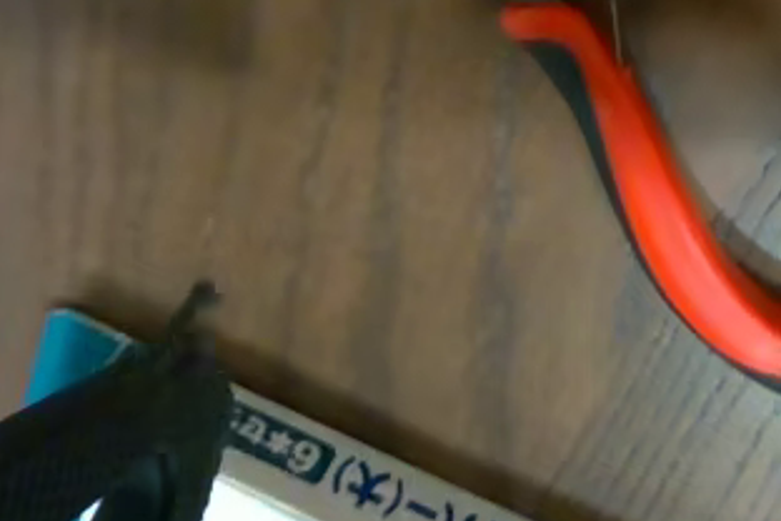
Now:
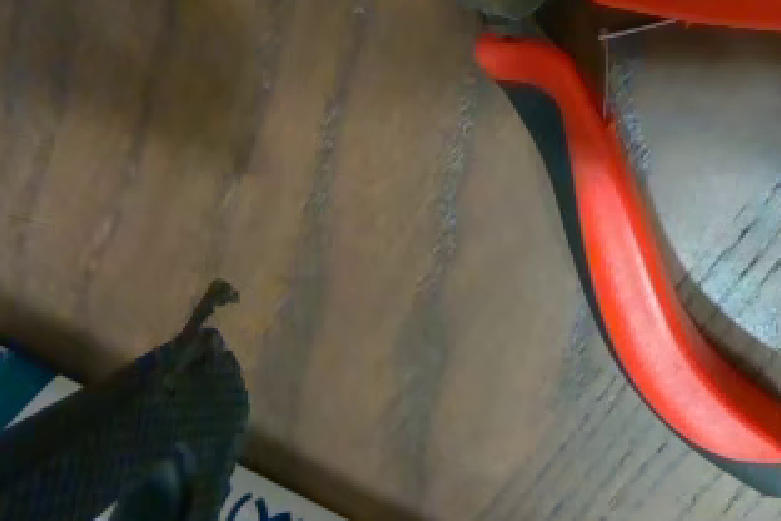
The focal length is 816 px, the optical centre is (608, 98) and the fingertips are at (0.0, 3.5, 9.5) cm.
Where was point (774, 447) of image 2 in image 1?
out of view
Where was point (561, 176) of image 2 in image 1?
[590, 128]
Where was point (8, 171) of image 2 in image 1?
[125, 183]
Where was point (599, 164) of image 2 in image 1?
[621, 109]
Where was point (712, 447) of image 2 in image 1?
[760, 368]
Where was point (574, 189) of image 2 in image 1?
[602, 138]
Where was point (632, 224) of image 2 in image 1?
[662, 167]
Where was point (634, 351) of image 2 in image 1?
[681, 293]
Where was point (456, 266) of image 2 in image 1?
[511, 227]
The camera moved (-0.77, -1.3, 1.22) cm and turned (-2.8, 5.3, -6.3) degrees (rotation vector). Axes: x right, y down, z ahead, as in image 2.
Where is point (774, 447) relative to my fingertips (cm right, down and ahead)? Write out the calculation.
In image 1: out of view, so can't triangulate
Depth by eye ≈ 11.5 cm
Right of the camera = (x − centre x) × depth / focal length = (774 − 608) × 11.5 / 816 = 2.3 cm
Down from the camera = (y − centre y) × depth / focal length = (447 − 98) × 11.5 / 816 = 4.9 cm
From the fingertips = (right, down, depth) − fingertips = (2.3, 4.9, 11.5) − (0.0, 3.5, 9.5) = (2.3, 1.4, 2.0) cm
Between the fingers? no
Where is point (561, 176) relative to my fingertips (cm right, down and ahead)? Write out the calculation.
In image 1: (590, 128)
Lens distortion: small
With the camera's turn undone = (590, 128) rotated by (2.8, -5.3, 6.3) degrees = (513, 82)
Parallax in y = 82 − 176 = -94 px
Pixels from centre = 82 − 98 = -16 px
Depth = (focal length × move down − pixels from centre × move ahead) / parallax = (816 × (-1.3) − (-16) × 1.22) / (-94) = (-1060.8 − (-19.52)) / (-94) = -1041.28 / (-94) = 11.1 cm
Right of the camera = (x − centre x) × depth / focal length = (561 − 608) × 11.1 / 816 = -0.6 cm
Down from the camera = (y − centre y) × depth / focal length = (176 − 98) × 11.1 / 816 = 1.1 cm
From the fingertips = (right, down, depth) − fingertips = (-0.6, 1.1, 11.1) − (0.0, 3.5, 9.5) = (-0.6, -2.4, 1.6) cm
Between the fingers? no
